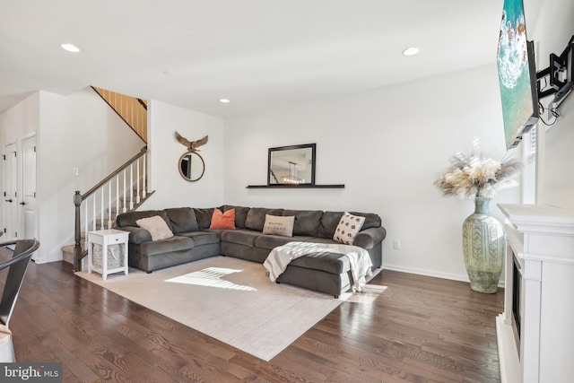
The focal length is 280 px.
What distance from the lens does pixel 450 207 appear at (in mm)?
3576

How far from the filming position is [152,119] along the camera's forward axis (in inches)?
191

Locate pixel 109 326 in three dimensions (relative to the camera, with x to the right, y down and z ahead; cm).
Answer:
(-144, 110, 229)

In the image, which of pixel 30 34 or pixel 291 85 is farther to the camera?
pixel 291 85

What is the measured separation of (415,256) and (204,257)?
10.3 feet

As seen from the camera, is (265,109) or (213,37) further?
(265,109)

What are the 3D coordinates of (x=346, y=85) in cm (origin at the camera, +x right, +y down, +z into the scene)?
(86, -152, 407)

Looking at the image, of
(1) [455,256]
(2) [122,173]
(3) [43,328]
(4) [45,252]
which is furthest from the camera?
(2) [122,173]

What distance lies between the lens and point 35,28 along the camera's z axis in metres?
2.58

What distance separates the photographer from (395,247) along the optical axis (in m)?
3.99

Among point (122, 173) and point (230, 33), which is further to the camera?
point (122, 173)

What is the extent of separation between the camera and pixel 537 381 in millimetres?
1052

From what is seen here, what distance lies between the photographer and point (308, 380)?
166 cm

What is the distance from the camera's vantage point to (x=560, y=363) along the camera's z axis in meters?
1.03

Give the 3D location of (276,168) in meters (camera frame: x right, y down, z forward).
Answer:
(-0.19, -0.43, 5.23)

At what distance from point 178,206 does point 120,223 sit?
1.22m

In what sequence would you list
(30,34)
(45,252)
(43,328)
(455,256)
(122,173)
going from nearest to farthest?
(43,328)
(30,34)
(455,256)
(45,252)
(122,173)

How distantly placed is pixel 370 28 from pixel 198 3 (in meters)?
1.51

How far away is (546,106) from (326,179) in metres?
2.91

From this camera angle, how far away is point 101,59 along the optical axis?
10.6 ft

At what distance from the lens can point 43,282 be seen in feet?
11.2

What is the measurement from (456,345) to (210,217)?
4.22m

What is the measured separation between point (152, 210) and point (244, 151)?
207 centimetres
